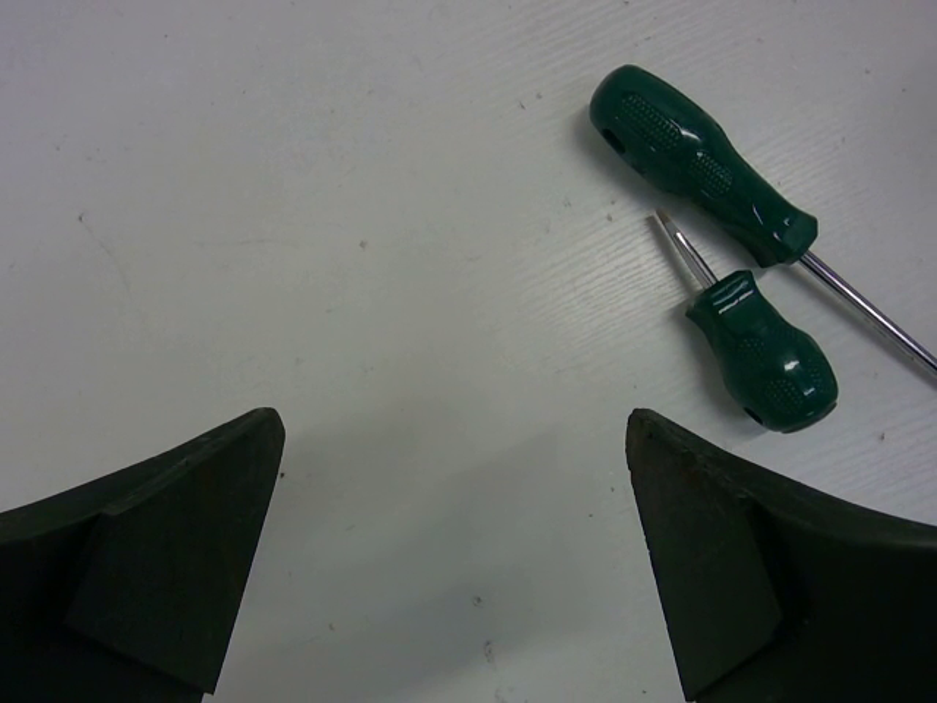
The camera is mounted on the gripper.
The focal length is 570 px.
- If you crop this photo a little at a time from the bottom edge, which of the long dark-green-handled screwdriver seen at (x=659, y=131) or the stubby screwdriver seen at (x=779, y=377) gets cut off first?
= the stubby screwdriver
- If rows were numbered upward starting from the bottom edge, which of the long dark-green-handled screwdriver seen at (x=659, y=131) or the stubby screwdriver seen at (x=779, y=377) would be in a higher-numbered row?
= the long dark-green-handled screwdriver
